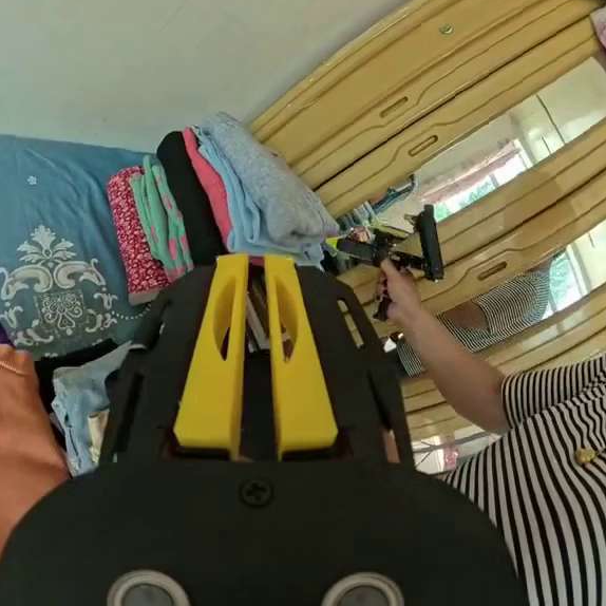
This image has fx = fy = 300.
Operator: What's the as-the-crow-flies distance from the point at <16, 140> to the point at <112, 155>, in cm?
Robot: 29.4cm
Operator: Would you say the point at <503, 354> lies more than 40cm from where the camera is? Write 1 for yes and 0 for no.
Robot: 1
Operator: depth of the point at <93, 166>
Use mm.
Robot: 618mm
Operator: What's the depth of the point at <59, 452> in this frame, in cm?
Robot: 25.2cm
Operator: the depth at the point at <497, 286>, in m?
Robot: 0.731m
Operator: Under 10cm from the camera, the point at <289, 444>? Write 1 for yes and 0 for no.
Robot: 1
